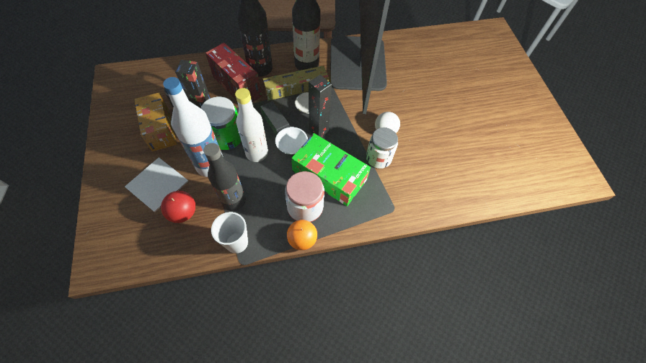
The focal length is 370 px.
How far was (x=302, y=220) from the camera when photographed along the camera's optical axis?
843mm

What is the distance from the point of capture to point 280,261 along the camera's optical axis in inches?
66.45

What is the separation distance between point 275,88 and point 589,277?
1668 mm

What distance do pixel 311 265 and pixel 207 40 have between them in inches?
62.63

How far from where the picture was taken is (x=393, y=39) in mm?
1200

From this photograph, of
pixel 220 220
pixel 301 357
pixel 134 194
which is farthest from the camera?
pixel 301 357

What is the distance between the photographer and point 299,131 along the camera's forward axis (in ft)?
3.25

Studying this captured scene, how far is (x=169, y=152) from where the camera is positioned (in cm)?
97.6

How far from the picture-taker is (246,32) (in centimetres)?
97.0

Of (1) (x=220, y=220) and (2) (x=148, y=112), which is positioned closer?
(1) (x=220, y=220)

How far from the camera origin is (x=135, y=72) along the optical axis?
1.10 meters

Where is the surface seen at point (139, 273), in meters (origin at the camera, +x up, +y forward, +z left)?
(-0.206, 0.825, 0.411)

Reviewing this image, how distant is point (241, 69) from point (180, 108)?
0.30 metres

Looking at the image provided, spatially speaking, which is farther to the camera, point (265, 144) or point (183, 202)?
point (265, 144)

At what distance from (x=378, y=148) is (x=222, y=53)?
51.0 cm

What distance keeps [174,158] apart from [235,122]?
201 millimetres

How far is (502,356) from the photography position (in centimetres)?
152.8

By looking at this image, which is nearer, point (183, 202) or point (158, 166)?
point (183, 202)

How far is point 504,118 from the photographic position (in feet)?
3.48

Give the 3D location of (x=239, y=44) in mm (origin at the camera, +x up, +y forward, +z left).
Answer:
(870, 2333, 532)

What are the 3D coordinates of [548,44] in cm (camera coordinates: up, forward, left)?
(90.0, 241.5, -147.7)

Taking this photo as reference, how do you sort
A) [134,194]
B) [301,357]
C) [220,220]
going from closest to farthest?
[220,220], [134,194], [301,357]

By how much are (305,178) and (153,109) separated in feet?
1.48
